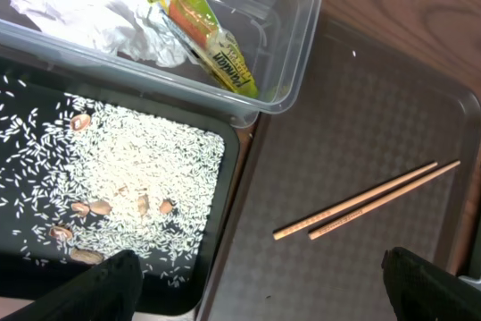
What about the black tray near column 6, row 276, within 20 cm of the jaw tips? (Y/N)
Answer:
N
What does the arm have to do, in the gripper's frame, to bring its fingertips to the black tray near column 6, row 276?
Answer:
22.6 cm to the left, then 13.4 cm down, then 11.4 cm forward
